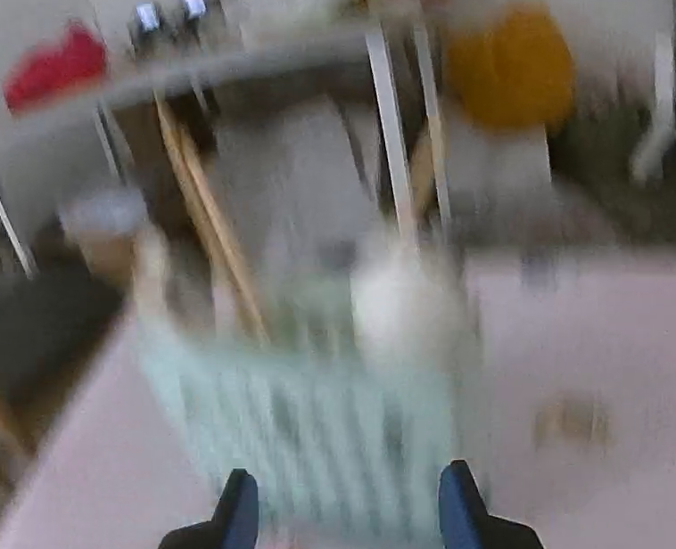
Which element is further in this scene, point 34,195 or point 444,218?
point 34,195

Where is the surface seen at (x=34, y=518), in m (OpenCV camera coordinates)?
(-0.241, 0.183, 0.352)

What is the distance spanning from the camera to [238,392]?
0.27 metres

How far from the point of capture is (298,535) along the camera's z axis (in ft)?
1.02

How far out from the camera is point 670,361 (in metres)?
0.37

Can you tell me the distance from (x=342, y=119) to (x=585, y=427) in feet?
4.41

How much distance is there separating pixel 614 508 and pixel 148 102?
74.65 inches

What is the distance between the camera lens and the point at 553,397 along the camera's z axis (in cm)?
36.9

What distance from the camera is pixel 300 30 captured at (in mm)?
890

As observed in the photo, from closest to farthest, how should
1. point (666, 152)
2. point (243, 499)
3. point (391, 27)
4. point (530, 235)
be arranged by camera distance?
point (243, 499)
point (391, 27)
point (530, 235)
point (666, 152)

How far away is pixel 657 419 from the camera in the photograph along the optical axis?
0.33 metres

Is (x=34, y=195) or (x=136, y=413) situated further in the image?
(x=34, y=195)

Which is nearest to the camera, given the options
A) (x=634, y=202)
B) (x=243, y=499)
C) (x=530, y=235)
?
(x=243, y=499)

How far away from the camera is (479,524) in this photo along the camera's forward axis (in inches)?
3.57

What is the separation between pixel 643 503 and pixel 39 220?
227.4 cm

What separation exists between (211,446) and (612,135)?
71.23 inches

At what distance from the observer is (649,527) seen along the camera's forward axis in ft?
0.85

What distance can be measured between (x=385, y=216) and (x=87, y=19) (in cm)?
182.5

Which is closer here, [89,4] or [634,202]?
[634,202]

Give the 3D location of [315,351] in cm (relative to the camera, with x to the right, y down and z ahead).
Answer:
(-1.0, 3.3, 23.8)

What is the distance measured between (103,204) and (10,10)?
128.2 centimetres

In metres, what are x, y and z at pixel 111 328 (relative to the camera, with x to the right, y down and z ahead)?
(-0.336, 0.073, 0.762)

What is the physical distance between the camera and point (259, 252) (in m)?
1.60
